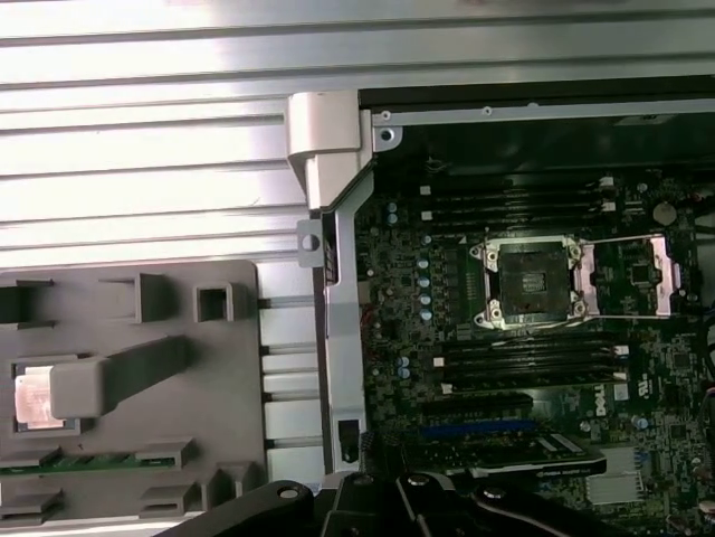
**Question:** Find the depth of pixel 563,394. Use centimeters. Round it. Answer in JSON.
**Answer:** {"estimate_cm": 36}

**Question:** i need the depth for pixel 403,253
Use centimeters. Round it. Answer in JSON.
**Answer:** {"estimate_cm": 36}

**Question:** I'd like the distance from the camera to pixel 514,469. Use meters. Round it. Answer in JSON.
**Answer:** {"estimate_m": 0.29}

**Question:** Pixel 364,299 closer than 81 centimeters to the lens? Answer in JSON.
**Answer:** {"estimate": true}

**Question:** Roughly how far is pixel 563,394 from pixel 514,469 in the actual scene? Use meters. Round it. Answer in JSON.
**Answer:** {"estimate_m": 0.11}

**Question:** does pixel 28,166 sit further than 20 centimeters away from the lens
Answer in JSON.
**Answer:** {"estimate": true}

